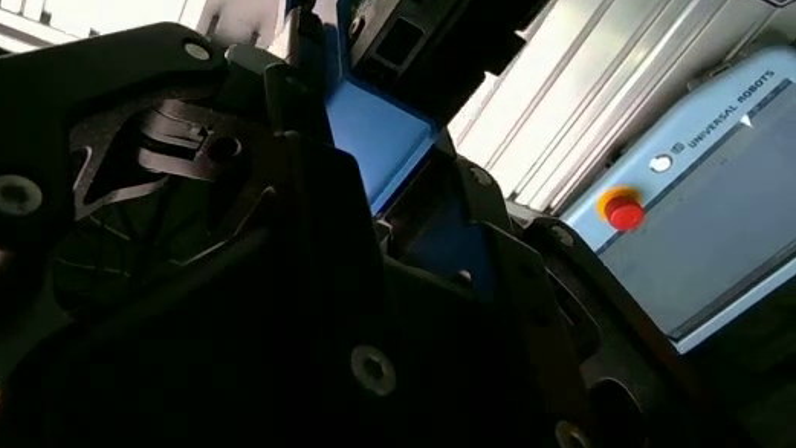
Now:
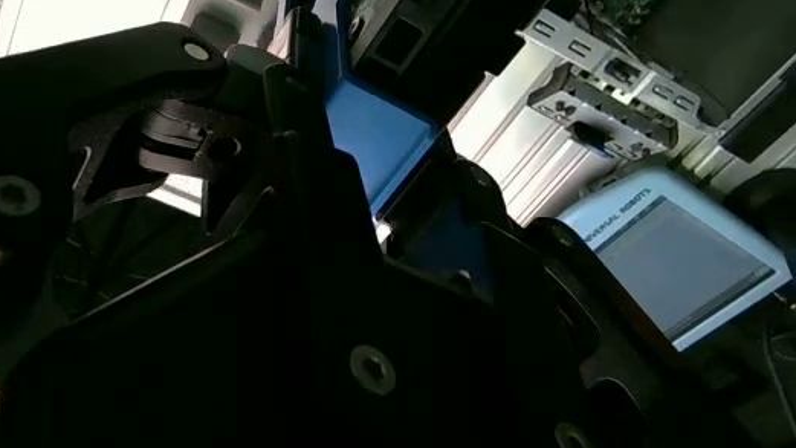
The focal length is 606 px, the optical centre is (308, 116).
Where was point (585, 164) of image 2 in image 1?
[691, 54]
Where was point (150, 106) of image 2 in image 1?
on the gripper
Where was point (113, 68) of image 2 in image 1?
on the gripper
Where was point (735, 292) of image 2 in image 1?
out of view
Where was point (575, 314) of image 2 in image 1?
on the gripper
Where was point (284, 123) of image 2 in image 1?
on the gripper
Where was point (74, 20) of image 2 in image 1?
out of view
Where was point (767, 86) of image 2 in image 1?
out of view
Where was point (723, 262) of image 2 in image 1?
out of view
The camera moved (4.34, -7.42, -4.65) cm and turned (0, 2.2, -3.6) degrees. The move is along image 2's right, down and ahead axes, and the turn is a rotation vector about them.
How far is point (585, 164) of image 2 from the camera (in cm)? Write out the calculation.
In image 1: (691, 54)
Lens distortion: small
Without the rotation = (691, 54) rotated by (0, -2.2, 3.6) degrees = (662, 78)
Parallax in y = 78 − 164 = -86 px
Pixels from centre = 78 − 116 = -38 px
Depth = (focal length × move down − pixels from centre × move ahead) / parallax = (606 × (-7.42) − (-38) × (-4.65)) / (-86) = (-4496.52 − 176.7) / (-86) = -4673.22 / (-86) = 54.3 cm
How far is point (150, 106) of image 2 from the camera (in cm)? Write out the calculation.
In image 1: it moves with the camera, so can't triangulate
Estimated depth ≈ 10.1 cm
